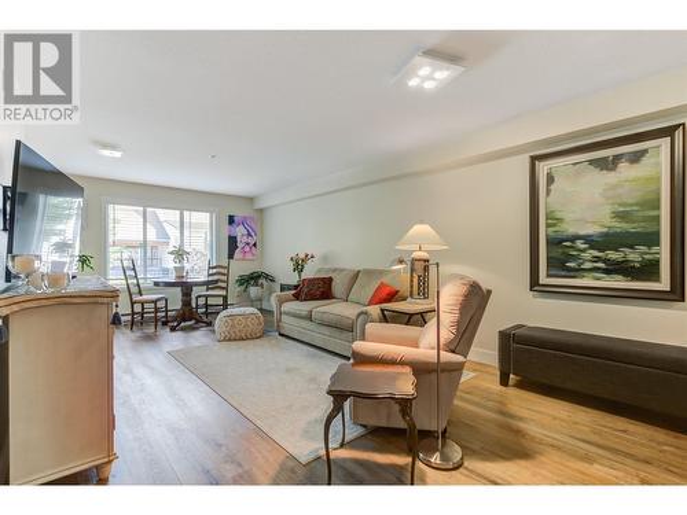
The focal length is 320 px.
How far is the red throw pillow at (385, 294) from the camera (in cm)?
367.6
